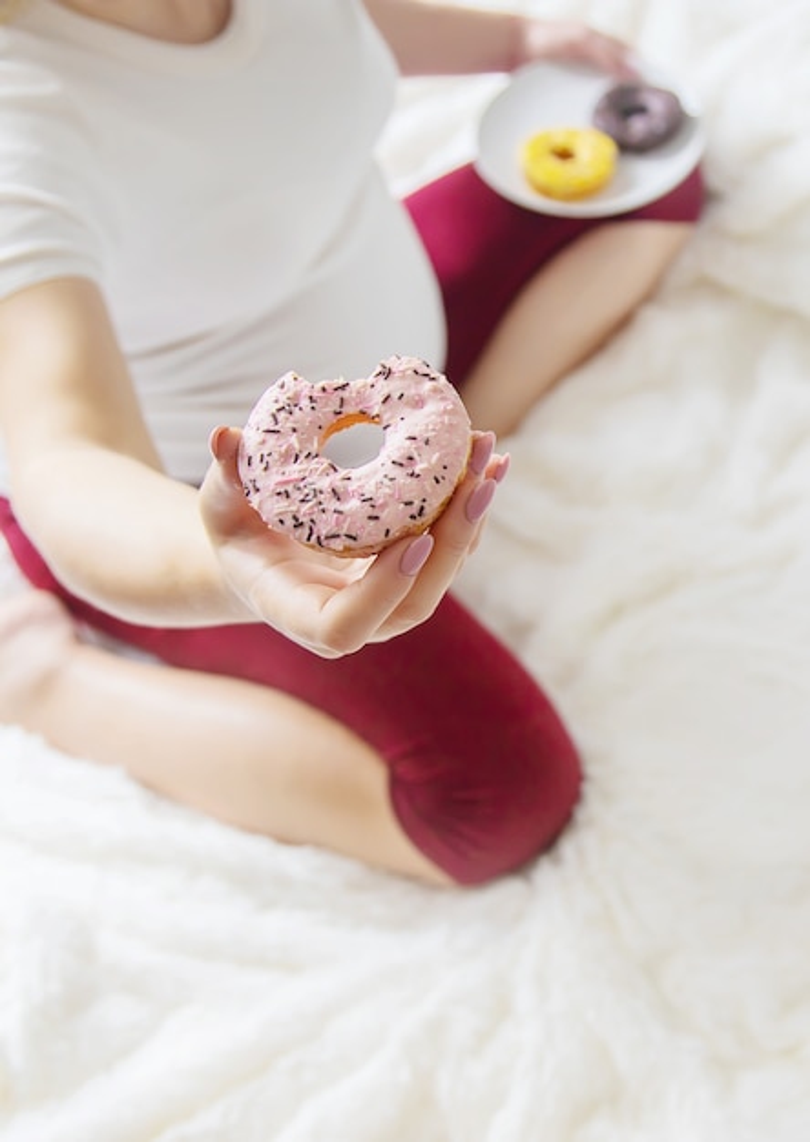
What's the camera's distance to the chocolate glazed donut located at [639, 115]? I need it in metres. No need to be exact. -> 1.8 m.
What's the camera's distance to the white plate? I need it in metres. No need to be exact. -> 1.8 m.
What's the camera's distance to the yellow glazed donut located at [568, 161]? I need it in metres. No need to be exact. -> 1.7 m.
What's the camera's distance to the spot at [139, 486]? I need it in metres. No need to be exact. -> 1.2 m.
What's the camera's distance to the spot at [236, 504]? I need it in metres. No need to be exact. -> 1.1 m.
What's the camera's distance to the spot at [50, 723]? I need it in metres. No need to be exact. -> 1.6 m.
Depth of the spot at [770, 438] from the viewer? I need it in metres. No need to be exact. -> 1.7 m.
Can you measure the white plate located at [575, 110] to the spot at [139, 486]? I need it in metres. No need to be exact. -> 0.7 m.
